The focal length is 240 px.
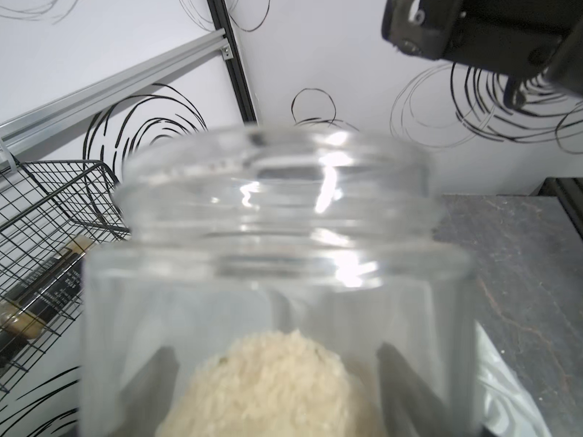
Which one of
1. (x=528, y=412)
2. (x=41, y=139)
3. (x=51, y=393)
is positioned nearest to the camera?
(x=528, y=412)

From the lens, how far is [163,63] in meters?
0.43

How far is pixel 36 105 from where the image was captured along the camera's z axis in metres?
0.29

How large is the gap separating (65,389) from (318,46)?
0.77m

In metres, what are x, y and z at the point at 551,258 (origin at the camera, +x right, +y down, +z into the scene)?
(0.472, 0.068, 0.477)

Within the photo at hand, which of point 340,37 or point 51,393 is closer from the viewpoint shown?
point 51,393

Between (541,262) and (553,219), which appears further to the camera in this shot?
(553,219)

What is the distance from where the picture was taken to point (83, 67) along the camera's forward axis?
0.34 meters

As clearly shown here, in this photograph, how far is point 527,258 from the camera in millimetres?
485

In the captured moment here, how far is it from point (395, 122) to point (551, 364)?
504 mm

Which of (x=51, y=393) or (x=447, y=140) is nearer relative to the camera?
(x=51, y=393)

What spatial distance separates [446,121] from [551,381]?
0.48m

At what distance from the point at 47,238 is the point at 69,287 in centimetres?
15.4

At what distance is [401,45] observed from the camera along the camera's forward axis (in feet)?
0.43

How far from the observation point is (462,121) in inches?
23.06

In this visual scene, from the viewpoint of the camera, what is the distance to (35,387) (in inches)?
12.11

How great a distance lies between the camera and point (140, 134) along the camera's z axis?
1.409 feet

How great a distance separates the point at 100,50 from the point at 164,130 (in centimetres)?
14.6

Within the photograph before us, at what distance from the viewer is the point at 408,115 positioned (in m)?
0.61

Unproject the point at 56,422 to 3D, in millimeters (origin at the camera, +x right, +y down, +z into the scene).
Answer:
(-348, 283, 331)

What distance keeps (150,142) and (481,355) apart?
527 millimetres

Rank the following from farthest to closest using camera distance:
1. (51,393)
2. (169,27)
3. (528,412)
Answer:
(169,27)
(51,393)
(528,412)

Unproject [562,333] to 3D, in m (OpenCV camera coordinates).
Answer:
(0.404, 0.162, 0.392)
